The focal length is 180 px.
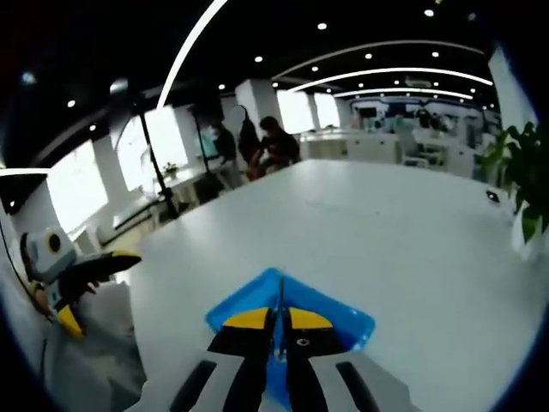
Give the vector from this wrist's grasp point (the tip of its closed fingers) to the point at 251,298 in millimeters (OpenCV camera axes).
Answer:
(-39, 49, 113)

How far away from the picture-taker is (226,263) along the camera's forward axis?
377 millimetres

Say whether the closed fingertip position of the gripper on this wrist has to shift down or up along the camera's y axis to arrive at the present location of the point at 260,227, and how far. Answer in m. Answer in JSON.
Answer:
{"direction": "up", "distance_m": 0.042}

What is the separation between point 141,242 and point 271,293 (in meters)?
0.625

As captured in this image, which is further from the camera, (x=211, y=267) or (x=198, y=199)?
(x=198, y=199)

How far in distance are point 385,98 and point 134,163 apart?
266.50 inches

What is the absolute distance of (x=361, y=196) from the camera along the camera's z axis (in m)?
0.529

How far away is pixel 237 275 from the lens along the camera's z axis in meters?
0.337

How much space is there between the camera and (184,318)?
25.2 cm

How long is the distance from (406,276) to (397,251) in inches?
2.61

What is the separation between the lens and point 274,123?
1.961 m

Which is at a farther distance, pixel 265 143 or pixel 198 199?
pixel 198 199

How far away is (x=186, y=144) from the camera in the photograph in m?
3.553

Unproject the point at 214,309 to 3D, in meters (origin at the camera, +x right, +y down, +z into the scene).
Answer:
(-0.081, 0.115, 0.204)

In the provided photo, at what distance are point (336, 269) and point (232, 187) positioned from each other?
215.2 centimetres

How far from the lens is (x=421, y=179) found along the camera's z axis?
0.554 metres

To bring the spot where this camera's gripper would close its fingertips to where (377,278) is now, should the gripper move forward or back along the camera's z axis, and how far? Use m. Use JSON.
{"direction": "forward", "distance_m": 0.126}

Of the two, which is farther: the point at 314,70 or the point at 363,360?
the point at 314,70

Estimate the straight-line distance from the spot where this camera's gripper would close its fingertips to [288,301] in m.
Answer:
0.140

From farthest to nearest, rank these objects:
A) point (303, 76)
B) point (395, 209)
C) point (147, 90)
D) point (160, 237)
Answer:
point (303, 76) → point (147, 90) → point (160, 237) → point (395, 209)

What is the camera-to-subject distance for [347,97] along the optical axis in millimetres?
4765

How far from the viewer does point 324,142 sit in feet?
9.608

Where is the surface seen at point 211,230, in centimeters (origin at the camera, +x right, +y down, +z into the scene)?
(-20.2, 3.3, 53.6)

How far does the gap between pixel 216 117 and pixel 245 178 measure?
0.976 m

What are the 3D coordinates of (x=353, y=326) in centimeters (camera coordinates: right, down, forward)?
(8.5, 11.8, 16.3)

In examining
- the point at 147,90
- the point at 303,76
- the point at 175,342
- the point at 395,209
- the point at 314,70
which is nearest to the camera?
the point at 175,342

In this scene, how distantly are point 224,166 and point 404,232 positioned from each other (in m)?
2.141
